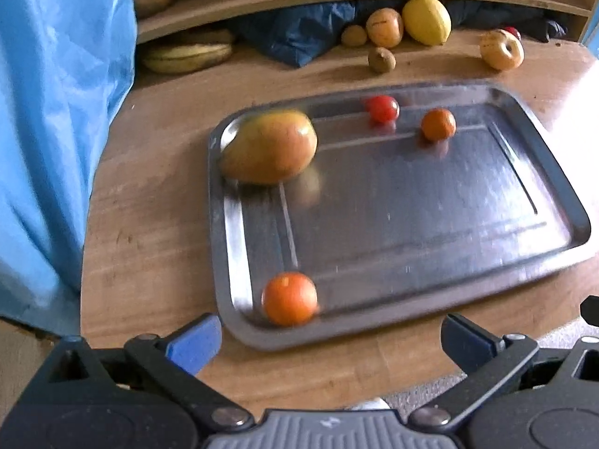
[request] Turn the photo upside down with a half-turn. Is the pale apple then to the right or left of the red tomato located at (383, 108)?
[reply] left
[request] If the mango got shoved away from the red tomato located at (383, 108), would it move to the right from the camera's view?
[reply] no
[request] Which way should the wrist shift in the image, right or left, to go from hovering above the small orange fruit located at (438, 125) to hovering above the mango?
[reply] left
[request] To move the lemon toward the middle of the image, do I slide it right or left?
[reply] left
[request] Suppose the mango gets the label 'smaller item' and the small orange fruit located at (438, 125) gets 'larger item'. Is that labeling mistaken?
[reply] yes
